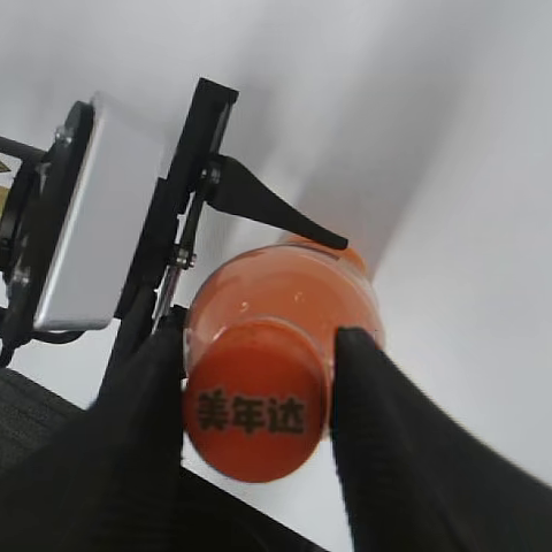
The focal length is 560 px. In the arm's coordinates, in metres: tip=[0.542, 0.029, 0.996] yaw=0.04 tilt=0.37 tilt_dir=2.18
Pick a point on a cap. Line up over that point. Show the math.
Cap: at (259, 415)
Where the gripper would land: (261, 373)
Error right in the picture: about 0.002 m
Error up in the picture: about -0.005 m
Picture right, in the arm's axes = (cos(yaw), sin(yaw)) = (cos(0.04), sin(0.04)) = (0.999, 0.040)
Picture up, in the arm's axes = (-sin(yaw), cos(yaw)) = (-0.040, 0.999)
Move = error right * picture right + error up * picture up = 0.002 * (0.999, 0.040) + (-0.005) * (-0.040, 0.999) = (0.002, -0.005) m
New position = tip + move = (0.542, 0.029) + (0.002, -0.005) = (0.544, 0.024) m
Length of the move = sqrt(0.002^2 + (-0.005)^2) = 0.005 m
Lined up to begin with (within 0.02 m)? 0.005 < 0.02, so yes
